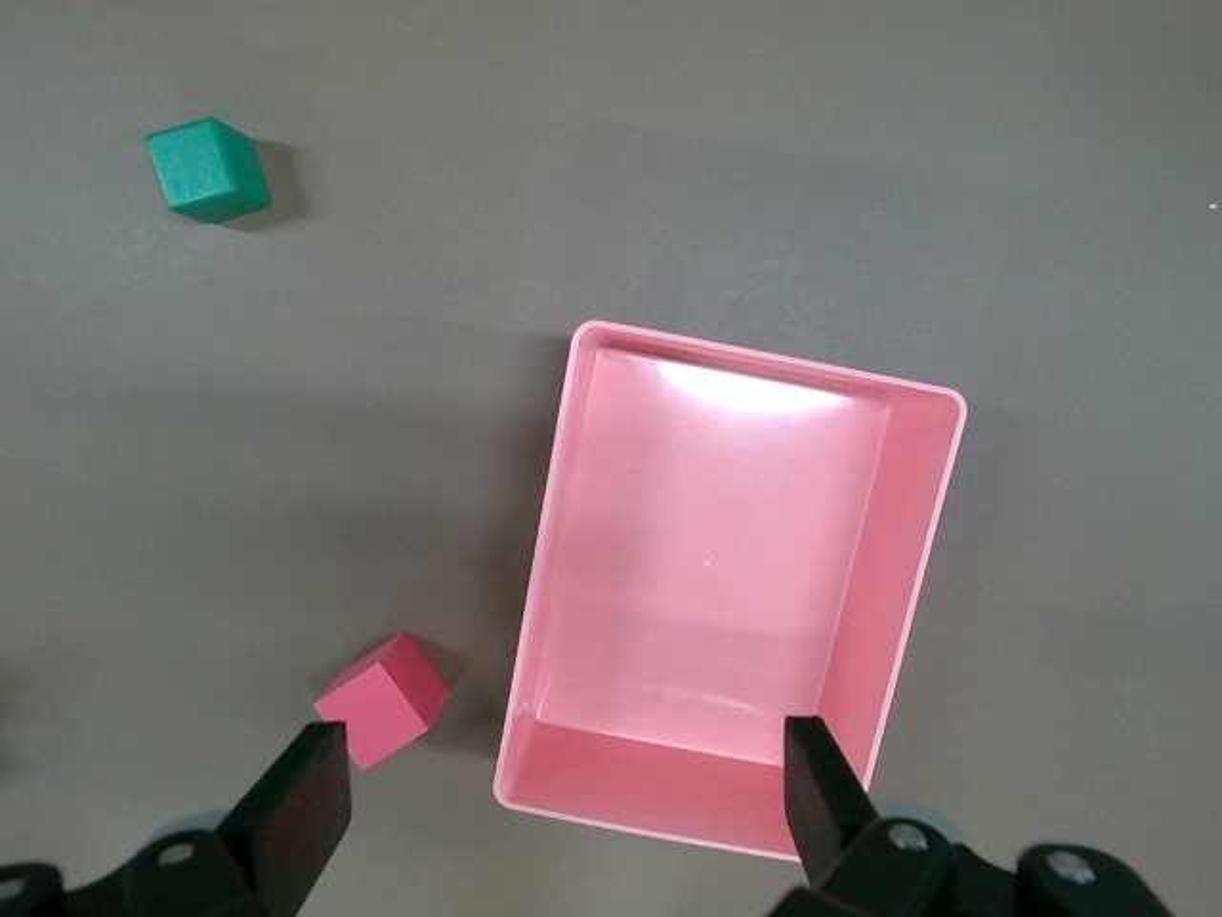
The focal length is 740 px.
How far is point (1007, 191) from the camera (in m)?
0.51
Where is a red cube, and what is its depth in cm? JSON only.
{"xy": [382, 696], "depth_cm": 51.2}
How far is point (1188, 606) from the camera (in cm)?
55.1
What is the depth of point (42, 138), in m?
0.52
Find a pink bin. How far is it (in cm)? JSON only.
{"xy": [917, 554], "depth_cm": 45.8}
